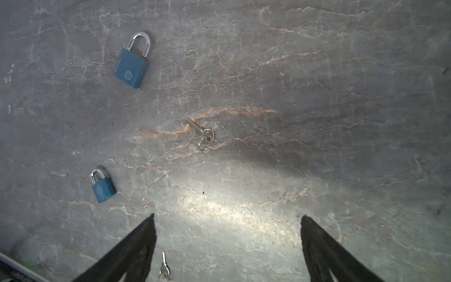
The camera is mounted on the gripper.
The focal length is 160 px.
**Question:** If the gripper were to line up with the smaller padlock @ column 103, row 187, would it shift left or right?
**Answer:** Left

**Question:** If the gripper were to line up with the larger padlock @ column 131, row 66, would it shift left or right?
**Answer:** Left

**Question:** up or down in the picture so the gripper points at the larger padlock @ column 131, row 66
**Answer:** Up

**Question:** how far till the fingertips are even with the larger padlock @ column 131, row 66
(in centimeters) No need to be exact.
**Answer:** Roughly 15 centimeters

